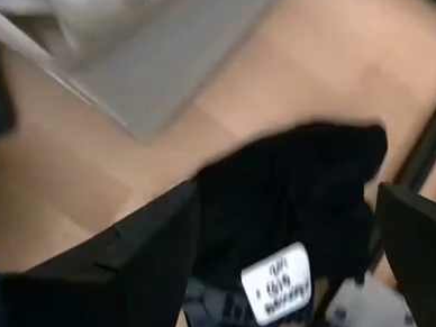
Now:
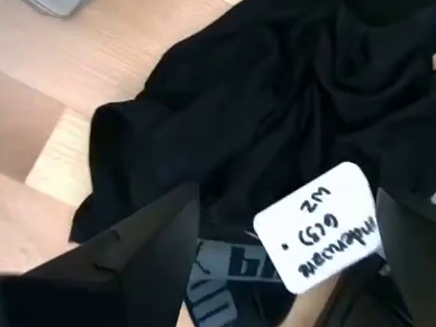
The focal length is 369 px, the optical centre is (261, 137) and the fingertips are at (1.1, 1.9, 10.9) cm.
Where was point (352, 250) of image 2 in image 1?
[296, 299]
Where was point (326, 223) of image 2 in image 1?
[283, 279]
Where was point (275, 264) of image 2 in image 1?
[251, 305]
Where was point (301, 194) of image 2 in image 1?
[270, 260]
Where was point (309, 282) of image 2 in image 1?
[270, 317]
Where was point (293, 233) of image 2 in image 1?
[264, 283]
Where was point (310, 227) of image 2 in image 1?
[273, 281]
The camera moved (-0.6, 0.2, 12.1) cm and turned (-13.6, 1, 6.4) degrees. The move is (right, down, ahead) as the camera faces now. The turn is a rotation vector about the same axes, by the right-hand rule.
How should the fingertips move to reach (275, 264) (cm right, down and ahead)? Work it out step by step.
Match in image 1: (251, 305)
Lens distortion: small
Without the rotation = (251, 305) rotated by (13.6, -1, -6.4) degrees = (258, 209)
Disparity in y = 209 - 264 = -55 px
Pixels from centre = 209 - 137 = 72 px
Depth = (focal length * move down - pixels from centre * move ahead) / disparity = (369 * 0.2 - 72 * 12.1) / (-55) = (73.8 - 871.2) / (-55) = -797.4 / (-55) = 14.5 cm
Right of the camera = (x - centre x) * depth / focal length = (275 - 261) * 14.5 / 369 = 0.6 cm
Down from the camera = (y - centre y) * depth / focal length = (264 - 137) * 14.5 / 369 = 5.0 cm
Offset = (right, down, depth) - fingertips = (0.6, 5.0, 14.5) - (1.1, 1.9, 10.9) = (-0.5, 3.1, 3.6) cm
Would the fingertips close on that exact spot? no
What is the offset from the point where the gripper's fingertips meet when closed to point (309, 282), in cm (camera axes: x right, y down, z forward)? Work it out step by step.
Match in image 1: (270, 317)
Lens distortion: small
Without the rotation = (270, 317) rotated by (13.6, -1, -6.4) degrees = (277, 217)
Disparity in y = 217 - 282 = -65 px
Pixels from centre = 217 - 137 = 80 px
Depth = (focal length * move down - pixels from centre * move ahead) / disparity = (369 * 0.2 - 80 * 12.1) / (-65) = (73.8 - 968) / (-65) = -894.2 / (-65) = 13.8 cm
Right of the camera = (x - centre x) * depth / focal length = (309 - 261) * 13.8 / 369 = 1.8 cm
Down from the camera = (y - centre y) * depth / focal length = (282 - 137) * 13.8 / 369 = 5.4 cm
Offset = (right, down, depth) - fingertips = (1.8, 5.4, 13.8) - (1.1, 1.9, 10.9) = (0.7, 3.5, 2.9) cm
Would the fingertips close on that exact spot? no
